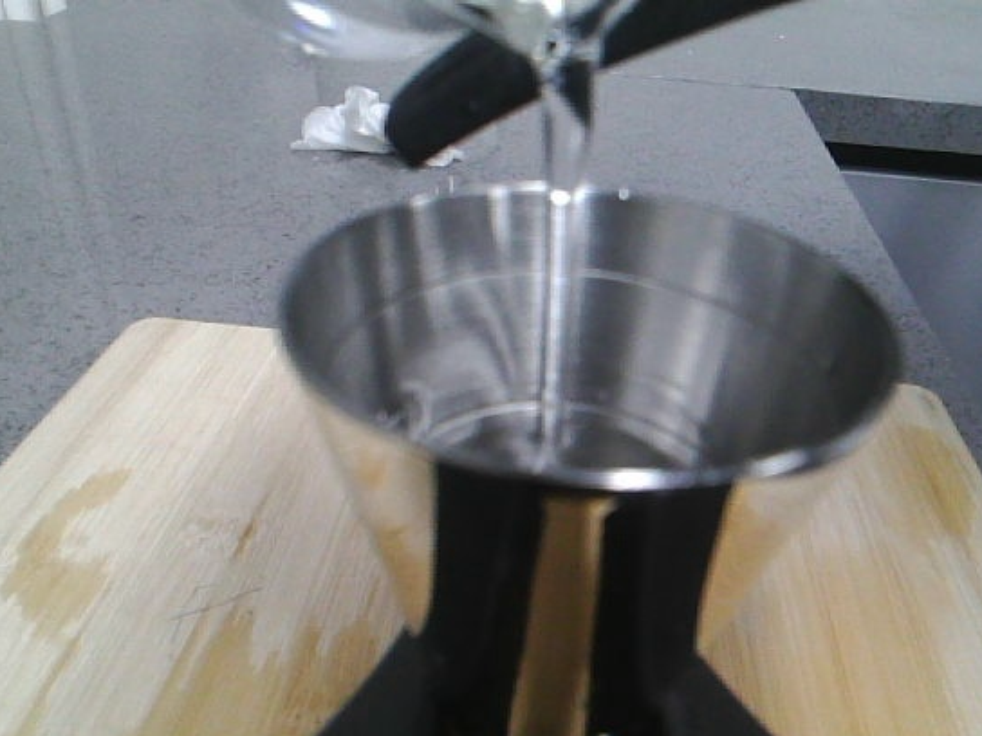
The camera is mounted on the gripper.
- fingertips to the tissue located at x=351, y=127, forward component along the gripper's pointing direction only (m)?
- Approx. 0.419 m.
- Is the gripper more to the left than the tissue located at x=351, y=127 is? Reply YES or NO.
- NO.
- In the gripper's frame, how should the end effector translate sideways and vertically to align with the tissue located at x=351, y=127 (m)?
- Left by 0.100 m and up by 0.038 m.
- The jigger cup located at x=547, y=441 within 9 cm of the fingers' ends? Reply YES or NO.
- YES.
